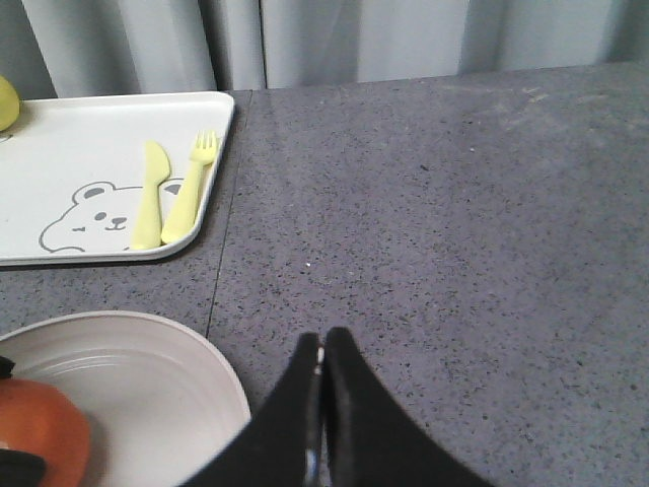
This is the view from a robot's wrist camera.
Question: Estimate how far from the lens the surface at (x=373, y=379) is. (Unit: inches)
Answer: 3.5 inches or so.

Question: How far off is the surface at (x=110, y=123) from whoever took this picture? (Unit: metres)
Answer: Its depth is about 0.533 metres.

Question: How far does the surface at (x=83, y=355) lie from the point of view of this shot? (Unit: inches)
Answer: The surface at (x=83, y=355) sits about 11.6 inches away.

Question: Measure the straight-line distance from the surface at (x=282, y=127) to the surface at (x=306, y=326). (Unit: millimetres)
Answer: Looks like 266 millimetres.

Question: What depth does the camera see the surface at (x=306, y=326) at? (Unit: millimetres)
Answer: That's 314 millimetres.

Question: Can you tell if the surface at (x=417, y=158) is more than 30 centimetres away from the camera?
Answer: yes

